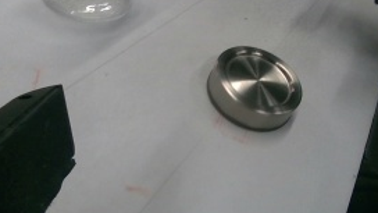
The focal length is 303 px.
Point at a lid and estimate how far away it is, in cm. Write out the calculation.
Location: (255, 86)
Opposite edges: (214, 67), (294, 110)
Size in the image = √((294 - 214)² + (110 - 67)²) = 91 px
True size ≈ 6.7 cm
Depth = focal length × true size / size in the image = 303 × 6.7 / 91 = 22.3 cm
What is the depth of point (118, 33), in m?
0.249
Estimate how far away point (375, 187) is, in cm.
23.4
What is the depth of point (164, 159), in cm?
19.2
